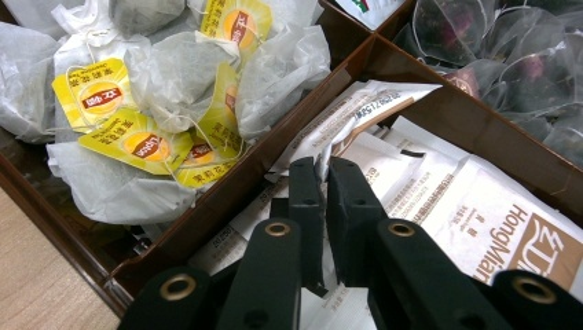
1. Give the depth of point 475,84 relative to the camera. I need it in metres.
0.134
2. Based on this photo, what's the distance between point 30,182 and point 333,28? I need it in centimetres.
12.2
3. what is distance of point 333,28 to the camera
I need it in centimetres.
13.0
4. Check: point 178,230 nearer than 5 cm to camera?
No.
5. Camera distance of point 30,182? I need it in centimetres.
8.3
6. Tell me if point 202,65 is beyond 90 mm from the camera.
Yes.
